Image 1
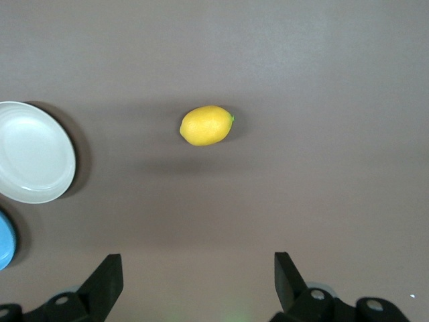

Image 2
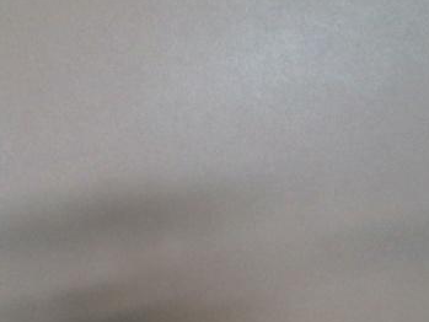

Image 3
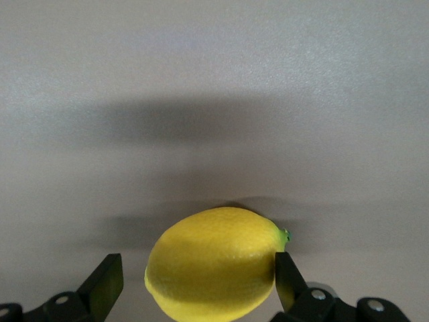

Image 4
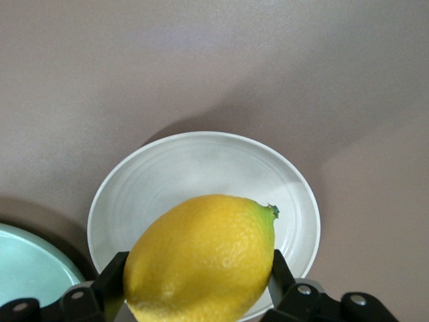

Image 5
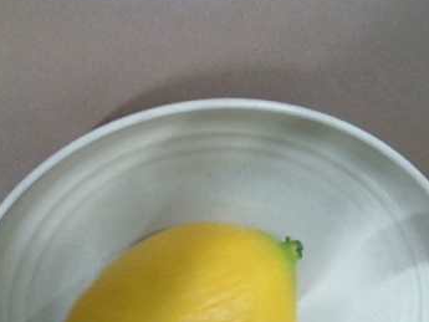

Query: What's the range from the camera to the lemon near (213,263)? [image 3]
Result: 135 mm.
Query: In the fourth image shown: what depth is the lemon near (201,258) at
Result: 114 mm.
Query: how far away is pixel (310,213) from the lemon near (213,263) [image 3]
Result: 78 mm.
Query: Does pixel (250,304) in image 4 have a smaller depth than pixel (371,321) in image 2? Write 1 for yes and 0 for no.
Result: 1
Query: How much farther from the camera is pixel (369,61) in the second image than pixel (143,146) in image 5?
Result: 128 mm.
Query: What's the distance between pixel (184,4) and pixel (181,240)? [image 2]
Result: 144 mm.
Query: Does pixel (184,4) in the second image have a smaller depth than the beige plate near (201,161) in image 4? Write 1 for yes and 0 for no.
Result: 0
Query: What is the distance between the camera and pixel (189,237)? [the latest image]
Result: 165 mm.
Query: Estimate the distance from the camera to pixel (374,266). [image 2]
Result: 304 mm.
